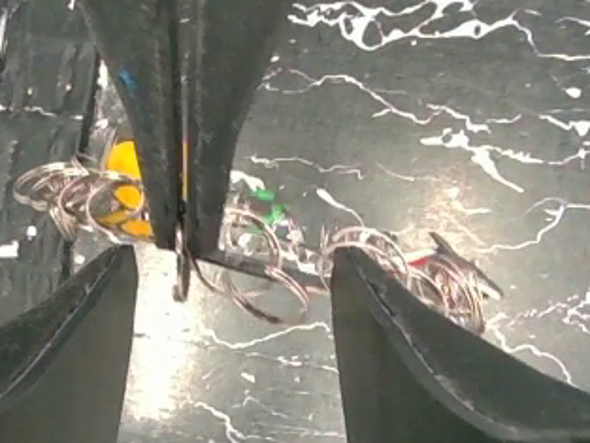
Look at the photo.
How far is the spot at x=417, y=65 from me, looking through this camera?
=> 0.443m
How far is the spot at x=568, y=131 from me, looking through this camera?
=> 0.438m
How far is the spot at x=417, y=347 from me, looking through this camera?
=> 0.094m
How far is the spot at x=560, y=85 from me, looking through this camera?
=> 0.438m
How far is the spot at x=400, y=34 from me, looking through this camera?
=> 0.443m
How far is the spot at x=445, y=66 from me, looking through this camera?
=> 0.442m
